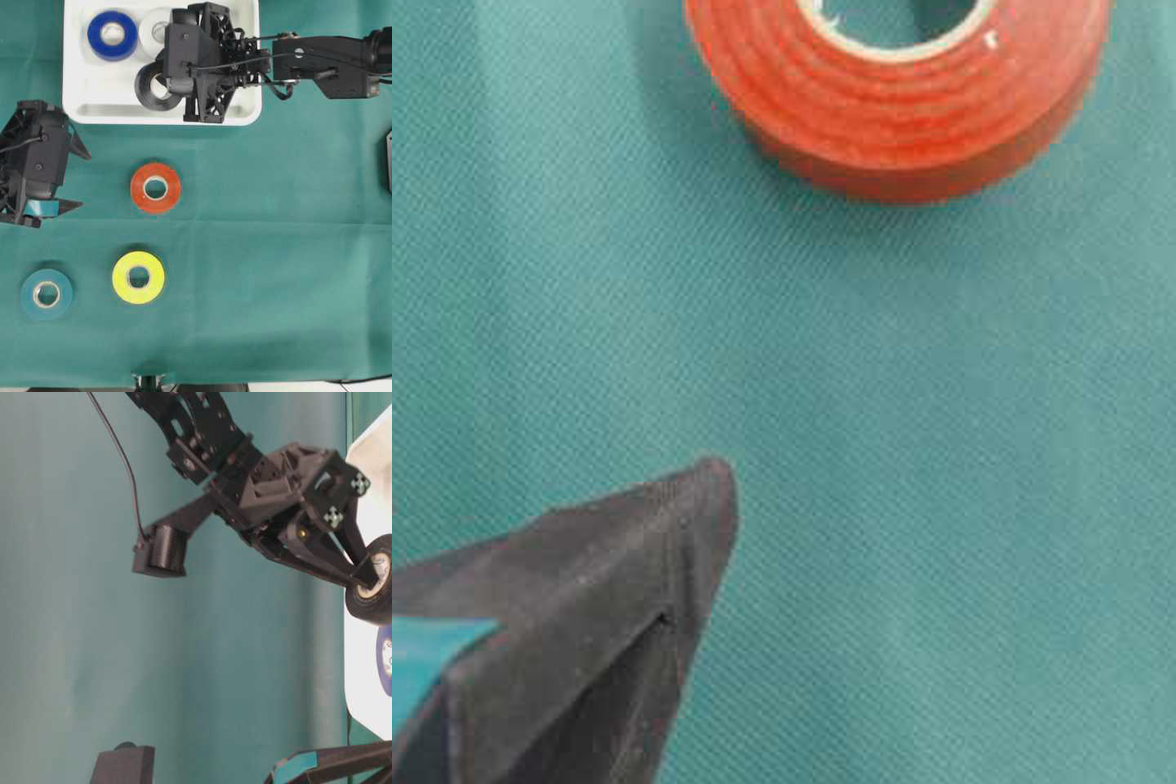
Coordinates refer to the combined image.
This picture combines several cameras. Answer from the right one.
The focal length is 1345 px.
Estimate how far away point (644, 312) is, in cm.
24.0
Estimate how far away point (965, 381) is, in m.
0.236
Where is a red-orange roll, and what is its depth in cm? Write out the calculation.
Location: (906, 71)
Opposite edges: (710, 72), (1097, 72)
Span in the image = 1097 − 710 = 387 px
Real span ≈ 6.6 cm
Distance = focal length × real span / span in the image = 1345 × 6.6 / 387 = 22.9 cm
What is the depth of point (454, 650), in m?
0.100
